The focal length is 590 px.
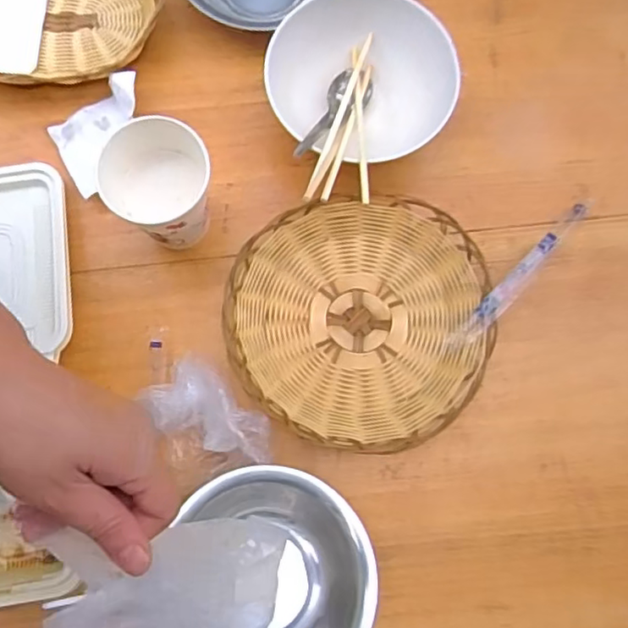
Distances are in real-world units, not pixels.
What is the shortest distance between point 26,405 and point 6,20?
552 mm

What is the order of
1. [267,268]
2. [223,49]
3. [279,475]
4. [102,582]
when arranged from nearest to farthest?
1. [102,582]
2. [279,475]
3. [267,268]
4. [223,49]

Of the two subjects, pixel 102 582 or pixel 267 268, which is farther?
pixel 267 268

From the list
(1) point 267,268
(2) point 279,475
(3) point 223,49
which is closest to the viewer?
(2) point 279,475

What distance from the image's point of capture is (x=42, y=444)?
10.07 inches

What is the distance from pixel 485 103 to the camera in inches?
23.70

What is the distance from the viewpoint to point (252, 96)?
1.919ft

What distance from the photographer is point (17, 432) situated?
254 millimetres

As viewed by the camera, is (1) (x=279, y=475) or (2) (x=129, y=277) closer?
(1) (x=279, y=475)

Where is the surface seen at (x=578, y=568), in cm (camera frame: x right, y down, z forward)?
(23.1, 22.2, 51.5)

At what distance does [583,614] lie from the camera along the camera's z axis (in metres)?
0.51

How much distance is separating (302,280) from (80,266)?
0.21 m

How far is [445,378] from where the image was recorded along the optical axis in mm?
518

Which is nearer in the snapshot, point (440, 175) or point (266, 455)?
point (266, 455)

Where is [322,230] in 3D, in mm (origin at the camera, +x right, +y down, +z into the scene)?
(7, -76, 543)

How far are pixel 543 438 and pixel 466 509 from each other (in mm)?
95

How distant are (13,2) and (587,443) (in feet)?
2.37

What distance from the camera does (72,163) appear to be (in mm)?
560

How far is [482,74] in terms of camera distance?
609 millimetres

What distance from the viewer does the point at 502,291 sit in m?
0.52

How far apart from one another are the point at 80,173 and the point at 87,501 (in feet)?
1.24

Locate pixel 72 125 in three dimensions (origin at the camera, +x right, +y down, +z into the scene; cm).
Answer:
(-23.3, -18.2, 56.7)

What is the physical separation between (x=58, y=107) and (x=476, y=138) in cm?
41.5
